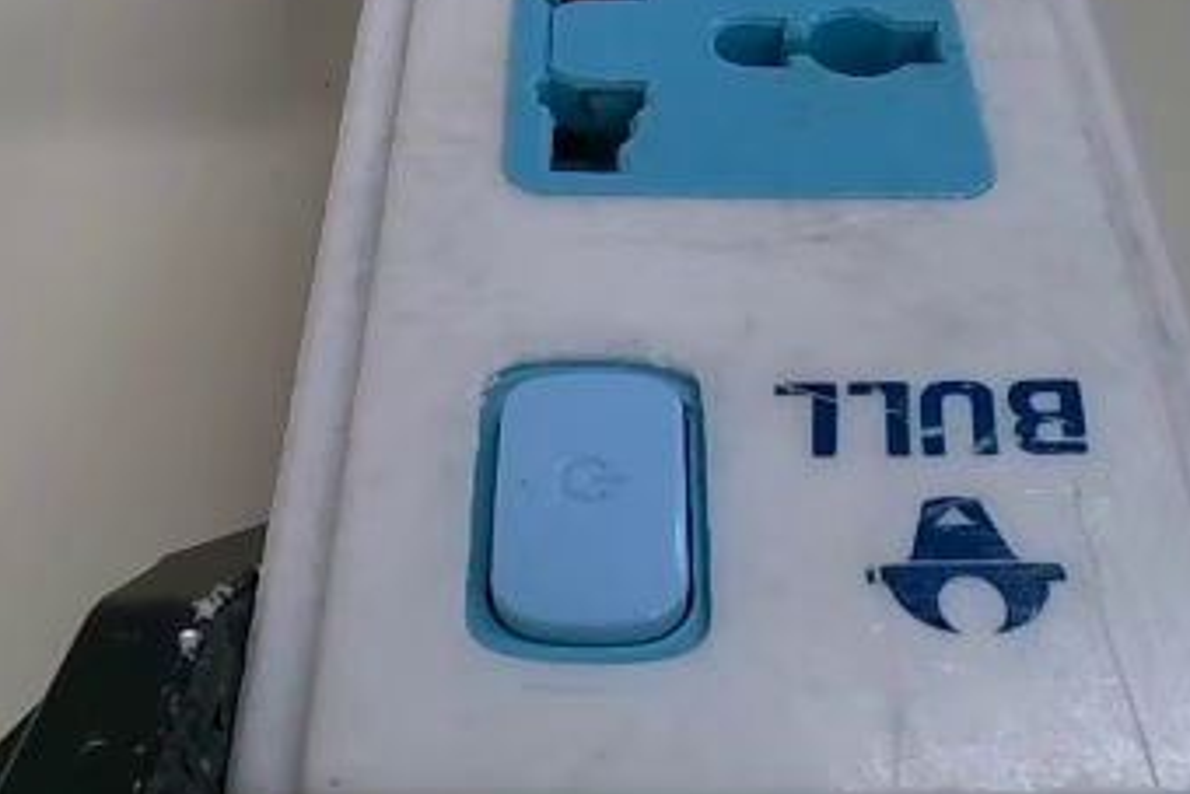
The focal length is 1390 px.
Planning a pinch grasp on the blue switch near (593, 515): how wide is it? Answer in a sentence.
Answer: To grasp the blue switch near (593, 515), the gripper must open about 0.011 metres.
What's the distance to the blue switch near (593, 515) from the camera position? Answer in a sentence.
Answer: The range from the camera to the blue switch near (593, 515) is 0.076 metres.
